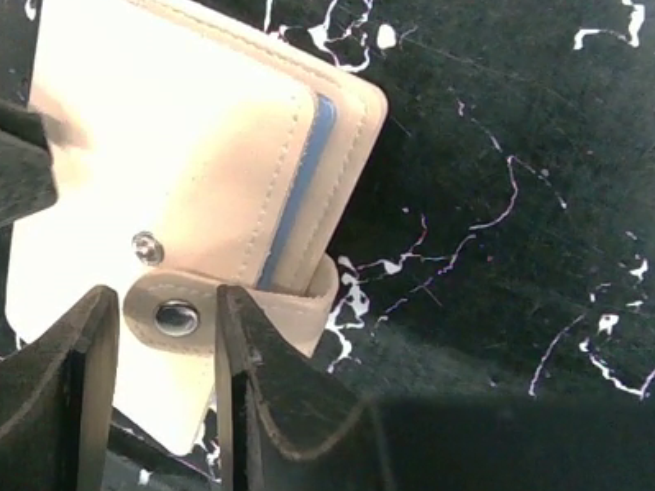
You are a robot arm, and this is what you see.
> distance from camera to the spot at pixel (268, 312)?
15.5 centimeters
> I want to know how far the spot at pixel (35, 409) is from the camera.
7.7 centimeters
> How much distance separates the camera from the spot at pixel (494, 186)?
15.2 centimeters
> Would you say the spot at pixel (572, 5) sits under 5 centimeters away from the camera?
No
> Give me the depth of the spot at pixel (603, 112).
13.9 centimeters
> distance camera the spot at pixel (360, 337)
17.9 centimeters
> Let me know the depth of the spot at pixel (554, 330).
16.2 centimeters
